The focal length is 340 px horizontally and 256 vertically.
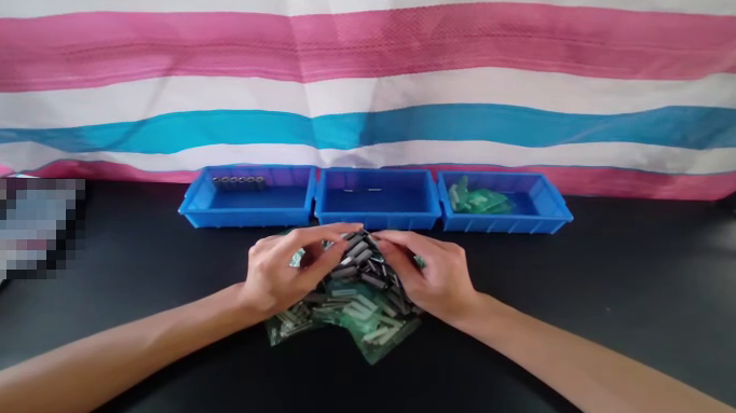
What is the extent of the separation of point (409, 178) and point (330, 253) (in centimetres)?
19.0

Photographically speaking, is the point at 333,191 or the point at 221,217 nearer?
the point at 221,217

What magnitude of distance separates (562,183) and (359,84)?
37.5cm

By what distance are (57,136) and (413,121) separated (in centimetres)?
36.4

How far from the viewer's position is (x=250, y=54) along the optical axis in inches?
9.59

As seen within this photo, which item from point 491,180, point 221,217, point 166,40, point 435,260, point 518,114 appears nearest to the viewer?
point 166,40

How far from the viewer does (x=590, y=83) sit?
29.5cm

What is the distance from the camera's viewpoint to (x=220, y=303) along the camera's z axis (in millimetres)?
339

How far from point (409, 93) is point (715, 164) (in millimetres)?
439

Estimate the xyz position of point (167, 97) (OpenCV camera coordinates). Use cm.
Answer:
(-18.7, -13.2, 29.3)

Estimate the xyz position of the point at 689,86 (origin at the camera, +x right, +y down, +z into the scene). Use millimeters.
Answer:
(313, -152, 300)

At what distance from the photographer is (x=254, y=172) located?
0.453 meters

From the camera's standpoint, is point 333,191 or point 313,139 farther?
point 333,191

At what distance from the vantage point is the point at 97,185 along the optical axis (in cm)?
49.4

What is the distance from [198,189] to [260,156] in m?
0.093

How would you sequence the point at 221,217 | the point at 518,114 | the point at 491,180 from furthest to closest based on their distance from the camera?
1. the point at 491,180
2. the point at 221,217
3. the point at 518,114

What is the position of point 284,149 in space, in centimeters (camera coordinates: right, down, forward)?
(-11.4, -10.1, 45.1)

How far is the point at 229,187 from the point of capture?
18.01 inches

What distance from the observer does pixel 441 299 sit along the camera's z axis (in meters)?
0.326

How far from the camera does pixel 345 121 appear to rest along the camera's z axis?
343mm

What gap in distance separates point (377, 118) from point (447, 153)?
13.7 cm

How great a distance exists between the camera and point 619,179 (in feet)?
1.556

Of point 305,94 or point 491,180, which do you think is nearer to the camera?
point 305,94
